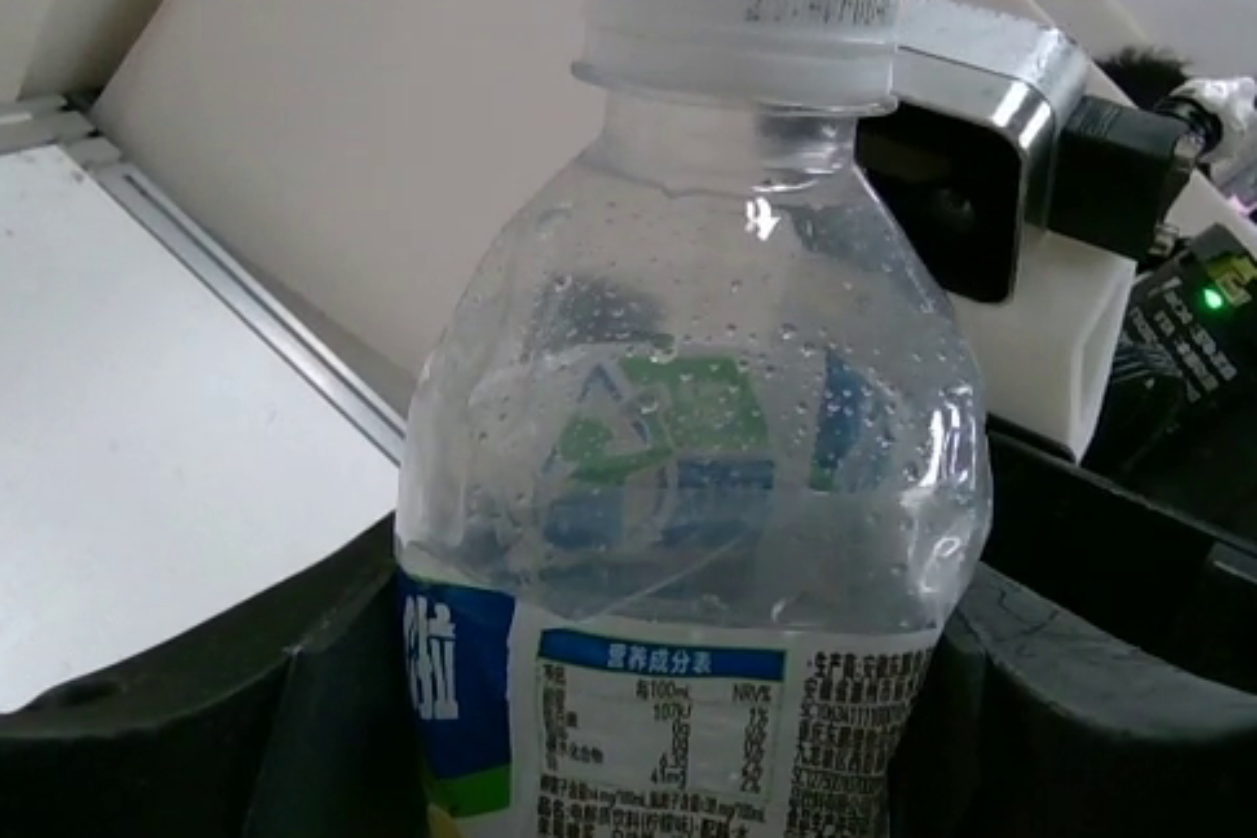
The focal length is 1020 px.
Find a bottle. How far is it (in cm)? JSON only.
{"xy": [694, 503], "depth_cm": 8.6}
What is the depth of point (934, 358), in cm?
9.6
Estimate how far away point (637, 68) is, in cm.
9.3
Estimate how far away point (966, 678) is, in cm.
8.2
